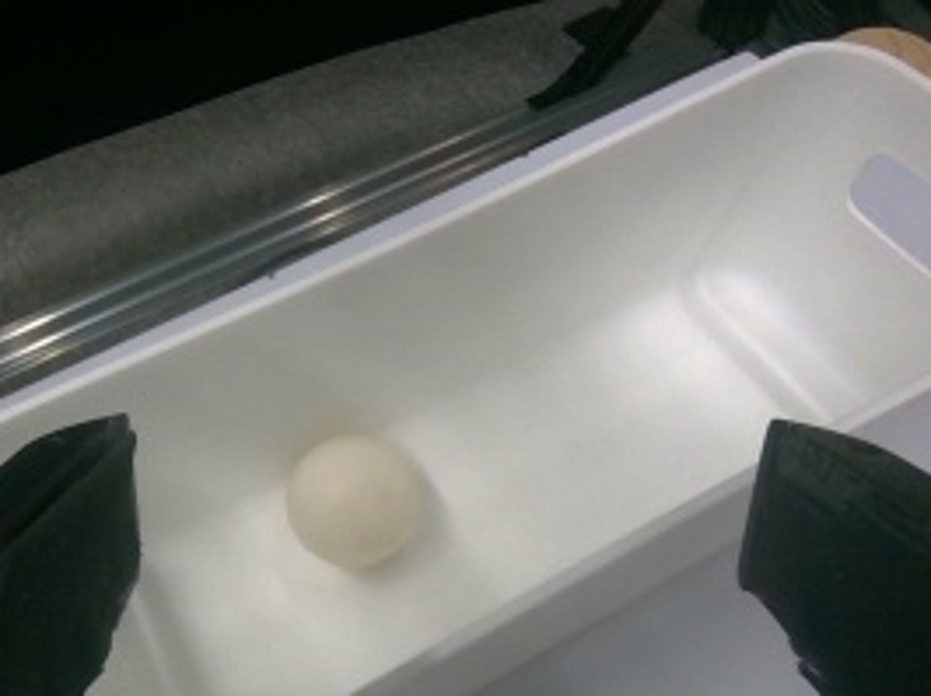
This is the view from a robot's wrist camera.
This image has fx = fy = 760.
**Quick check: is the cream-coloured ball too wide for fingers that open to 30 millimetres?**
yes

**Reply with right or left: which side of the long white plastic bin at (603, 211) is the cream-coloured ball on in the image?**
left

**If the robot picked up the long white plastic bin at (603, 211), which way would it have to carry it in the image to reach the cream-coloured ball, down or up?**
down

